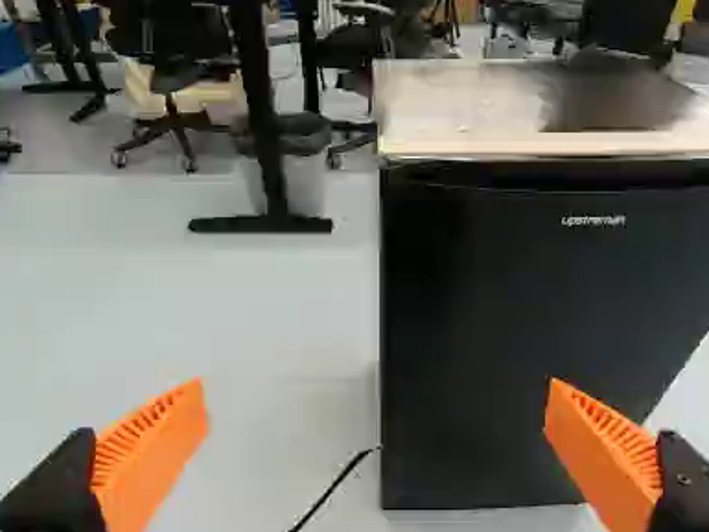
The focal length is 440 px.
farther from lens, point 185,346 or point 245,291:
point 245,291
point 164,229 distance from lens:
1.7 m
point 284,41 distance from viewpoint:
4.0 m
closer: point 282,81 or point 109,529:
point 109,529
point 245,291 → point 282,81 length:
2.4 m
point 194,122 distance from lens:
2.4 m
